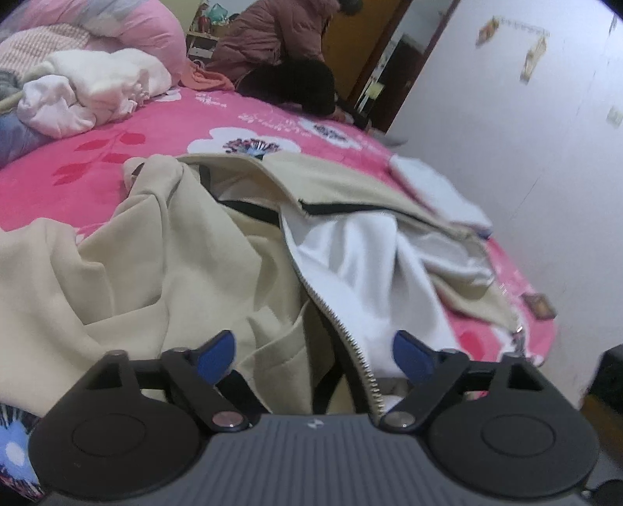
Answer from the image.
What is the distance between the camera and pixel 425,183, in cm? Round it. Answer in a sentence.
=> The camera sees pixel 425,183 at a depth of 71cm.
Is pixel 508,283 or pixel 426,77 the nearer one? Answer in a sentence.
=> Of pixel 508,283 and pixel 426,77, the camera is closer to pixel 508,283.
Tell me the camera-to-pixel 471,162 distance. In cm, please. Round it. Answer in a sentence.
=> From where the picture was taken, pixel 471,162 is about 150cm away.
